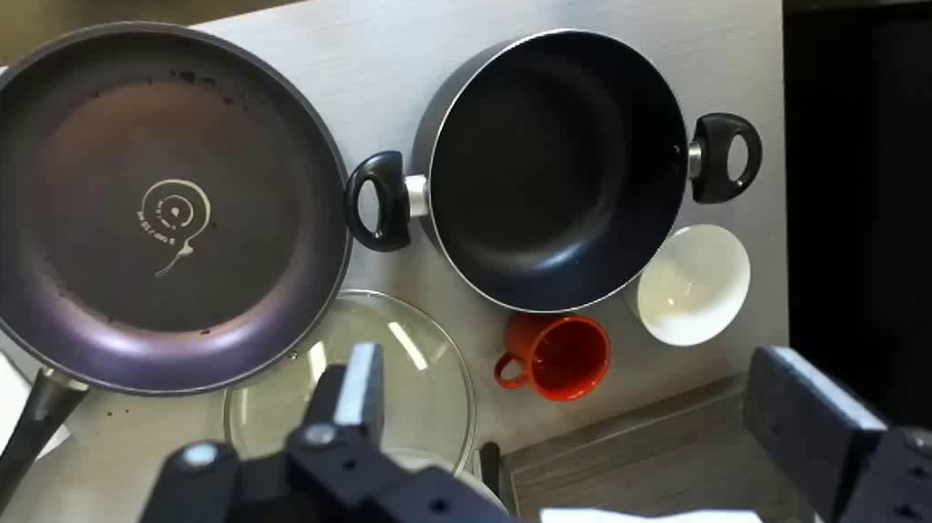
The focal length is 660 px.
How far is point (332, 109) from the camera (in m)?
0.613
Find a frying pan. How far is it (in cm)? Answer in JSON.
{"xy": [156, 213], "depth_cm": 59.2}
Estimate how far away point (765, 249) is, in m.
0.775
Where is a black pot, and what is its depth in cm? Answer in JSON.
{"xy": [555, 171], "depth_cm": 68.8}
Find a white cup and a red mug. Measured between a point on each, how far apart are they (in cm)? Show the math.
White cup: pixel (695, 284), depth ≈ 75.0 cm
Red mug: pixel (570, 360), depth ≈ 71.4 cm
Offset in the image plane ≈ 17.0 cm
Depth offset = 75.0 - 71.4 = 3.6 cm
Total distance = √(offset in the image plane² + depth offset²) = √(17.0² + 3.6²) = 17.4 cm
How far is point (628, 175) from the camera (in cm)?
68.3
